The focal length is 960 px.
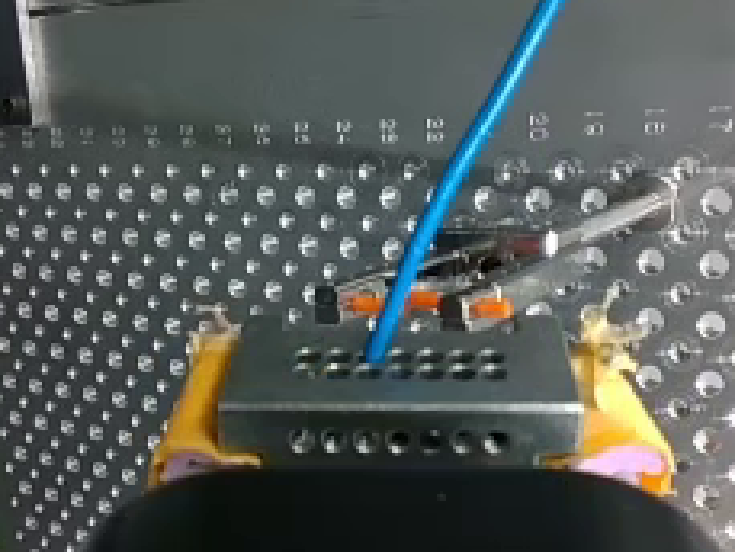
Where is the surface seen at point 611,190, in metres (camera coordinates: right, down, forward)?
(0.082, -0.028, 0.321)

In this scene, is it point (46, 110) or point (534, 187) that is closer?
point (534, 187)

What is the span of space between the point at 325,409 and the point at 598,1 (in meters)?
0.242

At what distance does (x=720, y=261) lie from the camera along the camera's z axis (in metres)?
0.307

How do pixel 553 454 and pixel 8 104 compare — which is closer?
pixel 553 454

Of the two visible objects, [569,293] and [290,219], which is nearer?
[569,293]

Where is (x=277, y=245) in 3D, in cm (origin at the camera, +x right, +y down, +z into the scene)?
(-3.8, -1.3, 40.3)

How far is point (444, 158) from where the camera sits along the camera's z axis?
0.352m

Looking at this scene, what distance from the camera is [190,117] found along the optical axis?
413 millimetres

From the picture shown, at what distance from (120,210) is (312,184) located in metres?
0.109

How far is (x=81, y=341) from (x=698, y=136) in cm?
31.1

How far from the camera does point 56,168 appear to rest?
46.4 cm

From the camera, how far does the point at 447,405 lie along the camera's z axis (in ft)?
0.354

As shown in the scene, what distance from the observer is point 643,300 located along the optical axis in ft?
1.057

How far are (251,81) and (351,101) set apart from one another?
0.048 m

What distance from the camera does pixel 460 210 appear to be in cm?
35.3

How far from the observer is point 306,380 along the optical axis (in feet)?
0.375
